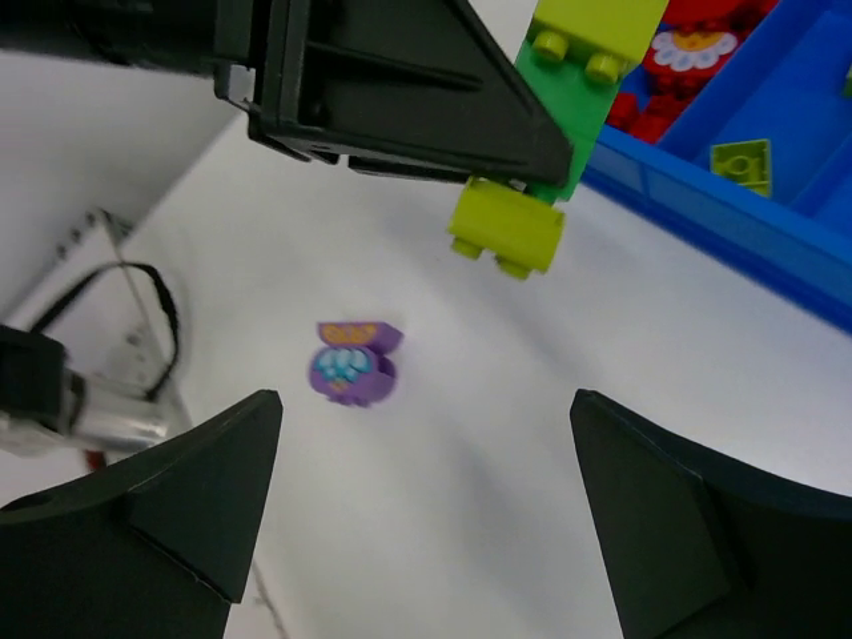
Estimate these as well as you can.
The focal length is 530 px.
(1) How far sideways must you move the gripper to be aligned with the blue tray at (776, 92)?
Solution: right: 23.3 centimeters
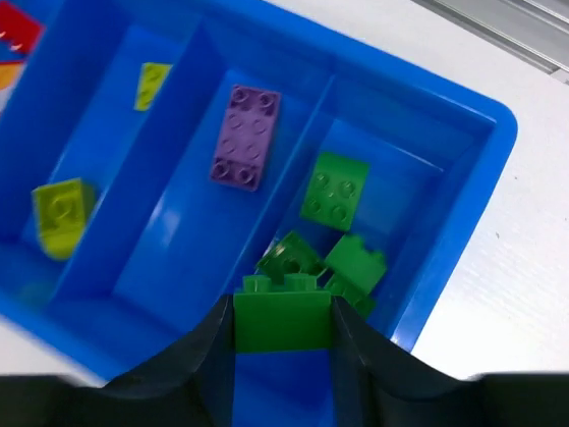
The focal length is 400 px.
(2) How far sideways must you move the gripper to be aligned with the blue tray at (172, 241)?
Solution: left: 7.6 centimeters
